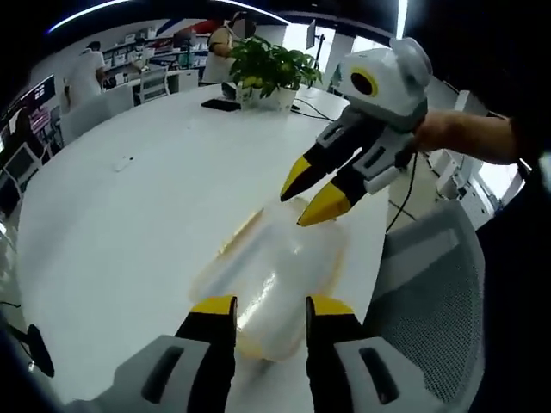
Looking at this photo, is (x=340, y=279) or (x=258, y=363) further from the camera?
(x=340, y=279)

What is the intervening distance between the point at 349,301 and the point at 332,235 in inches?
4.55

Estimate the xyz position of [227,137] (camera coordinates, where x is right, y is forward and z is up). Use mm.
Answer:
(-123, 457, 206)

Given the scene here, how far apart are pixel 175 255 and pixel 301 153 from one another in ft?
1.26

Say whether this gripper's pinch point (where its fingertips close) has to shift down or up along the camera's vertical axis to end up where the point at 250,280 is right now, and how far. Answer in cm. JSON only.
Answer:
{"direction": "down", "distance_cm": 3.6}

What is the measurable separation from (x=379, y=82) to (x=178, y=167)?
37.7 centimetres

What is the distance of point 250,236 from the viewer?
0.876 feet

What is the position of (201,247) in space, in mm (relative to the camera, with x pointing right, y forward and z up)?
(-99, 239, -48)

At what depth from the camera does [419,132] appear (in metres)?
0.11

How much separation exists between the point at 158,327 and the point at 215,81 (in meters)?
1.64

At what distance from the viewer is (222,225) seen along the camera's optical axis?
270 millimetres

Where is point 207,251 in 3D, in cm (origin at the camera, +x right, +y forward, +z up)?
(-8.9, 23.7, -5.4)

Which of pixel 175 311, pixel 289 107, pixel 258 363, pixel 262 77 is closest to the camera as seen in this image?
pixel 258 363

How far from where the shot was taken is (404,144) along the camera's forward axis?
11.3 centimetres

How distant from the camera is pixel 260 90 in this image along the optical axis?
0.60 m

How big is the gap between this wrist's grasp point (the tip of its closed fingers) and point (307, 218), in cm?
6.1

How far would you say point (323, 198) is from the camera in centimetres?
14.6

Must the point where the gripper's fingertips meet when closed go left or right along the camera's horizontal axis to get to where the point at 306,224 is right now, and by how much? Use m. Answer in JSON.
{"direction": "right", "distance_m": 0.032}

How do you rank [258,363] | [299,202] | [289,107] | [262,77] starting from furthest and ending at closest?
1. [289,107]
2. [262,77]
3. [299,202]
4. [258,363]

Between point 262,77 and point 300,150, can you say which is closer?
point 300,150

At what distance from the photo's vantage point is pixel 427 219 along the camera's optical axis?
23.7 centimetres

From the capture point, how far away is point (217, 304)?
92 mm

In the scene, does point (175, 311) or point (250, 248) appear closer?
point (175, 311)

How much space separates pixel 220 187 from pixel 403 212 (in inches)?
85.08

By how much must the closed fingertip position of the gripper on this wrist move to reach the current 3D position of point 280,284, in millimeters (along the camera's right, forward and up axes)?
(12, 101, -43)

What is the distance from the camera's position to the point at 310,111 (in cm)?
77.5

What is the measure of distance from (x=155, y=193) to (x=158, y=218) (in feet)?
0.22
